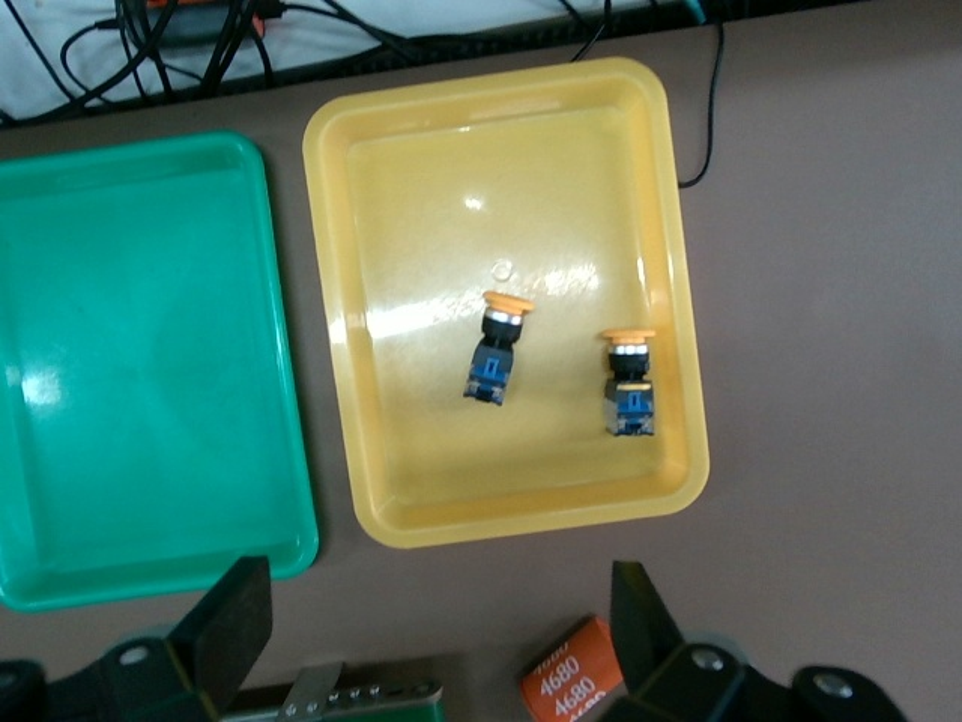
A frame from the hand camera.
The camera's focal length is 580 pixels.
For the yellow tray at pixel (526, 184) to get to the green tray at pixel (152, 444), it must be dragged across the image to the left.
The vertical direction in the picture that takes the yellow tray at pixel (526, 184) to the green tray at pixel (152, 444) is down.
